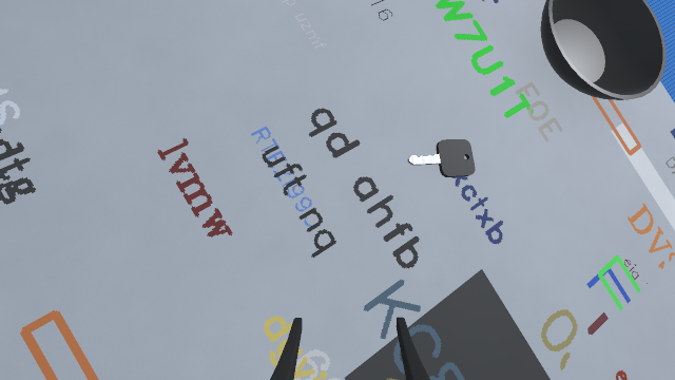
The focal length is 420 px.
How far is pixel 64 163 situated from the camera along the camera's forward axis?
217 millimetres

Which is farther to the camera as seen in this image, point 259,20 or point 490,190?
point 490,190

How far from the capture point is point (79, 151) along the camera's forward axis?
0.22m

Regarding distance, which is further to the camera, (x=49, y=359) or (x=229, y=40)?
(x=229, y=40)

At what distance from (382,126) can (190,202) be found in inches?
5.04

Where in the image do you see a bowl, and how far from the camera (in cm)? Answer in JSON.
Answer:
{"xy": [604, 46], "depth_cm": 34.2}

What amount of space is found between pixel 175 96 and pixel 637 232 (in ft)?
1.11

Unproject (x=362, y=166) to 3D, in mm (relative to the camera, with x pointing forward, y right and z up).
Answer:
(264, 16, 15)

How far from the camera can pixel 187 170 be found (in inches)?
9.19

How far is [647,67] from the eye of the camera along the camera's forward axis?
1.059ft

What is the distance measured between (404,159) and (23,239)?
0.699ft

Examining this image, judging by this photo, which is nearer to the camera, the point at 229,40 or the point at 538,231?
the point at 229,40

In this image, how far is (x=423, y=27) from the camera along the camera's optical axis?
301 millimetres

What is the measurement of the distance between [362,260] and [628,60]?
10.75 inches

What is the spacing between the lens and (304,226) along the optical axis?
24.6cm

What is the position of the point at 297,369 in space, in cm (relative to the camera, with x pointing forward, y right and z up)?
(22.8, -2.1, -9.8)

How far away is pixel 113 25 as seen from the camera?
0.784 ft

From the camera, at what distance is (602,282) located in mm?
298

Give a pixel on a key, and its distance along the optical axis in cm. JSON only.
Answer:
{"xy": [449, 158], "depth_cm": 28.0}
